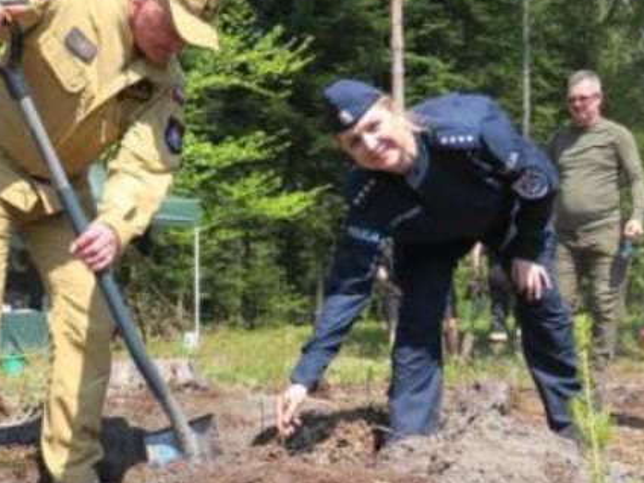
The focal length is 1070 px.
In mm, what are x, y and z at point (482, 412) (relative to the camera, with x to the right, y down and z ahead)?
(484, 516, 3235)

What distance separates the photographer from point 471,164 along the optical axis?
3.34 meters

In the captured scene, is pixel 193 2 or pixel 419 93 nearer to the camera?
pixel 193 2

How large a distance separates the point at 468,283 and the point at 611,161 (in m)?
2.50

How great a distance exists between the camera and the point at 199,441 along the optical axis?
141 inches

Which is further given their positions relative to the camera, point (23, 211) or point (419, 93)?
point (419, 93)

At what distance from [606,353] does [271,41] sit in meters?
14.0

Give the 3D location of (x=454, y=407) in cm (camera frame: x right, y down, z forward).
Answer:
(49, 62, 397)

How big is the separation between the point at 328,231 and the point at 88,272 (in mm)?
20790

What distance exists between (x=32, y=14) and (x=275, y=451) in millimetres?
1513

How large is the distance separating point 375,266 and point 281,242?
21.2m

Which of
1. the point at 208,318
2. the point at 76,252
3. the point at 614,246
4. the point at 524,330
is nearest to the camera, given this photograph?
the point at 76,252

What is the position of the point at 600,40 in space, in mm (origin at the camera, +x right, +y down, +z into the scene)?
(3303, -2386, 12609)

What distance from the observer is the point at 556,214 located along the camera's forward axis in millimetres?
6003

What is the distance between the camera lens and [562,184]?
6015mm

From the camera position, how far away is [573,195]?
5.98 meters

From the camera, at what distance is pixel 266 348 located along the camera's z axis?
11279 millimetres

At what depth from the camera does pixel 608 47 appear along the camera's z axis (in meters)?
13.0

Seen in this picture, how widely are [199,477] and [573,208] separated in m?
3.69

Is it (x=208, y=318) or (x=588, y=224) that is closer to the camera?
(x=588, y=224)

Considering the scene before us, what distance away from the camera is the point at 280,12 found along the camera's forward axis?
2388 cm

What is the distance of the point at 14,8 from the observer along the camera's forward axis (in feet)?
10.4

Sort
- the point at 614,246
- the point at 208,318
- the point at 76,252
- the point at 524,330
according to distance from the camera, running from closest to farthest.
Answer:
1. the point at 76,252
2. the point at 524,330
3. the point at 614,246
4. the point at 208,318
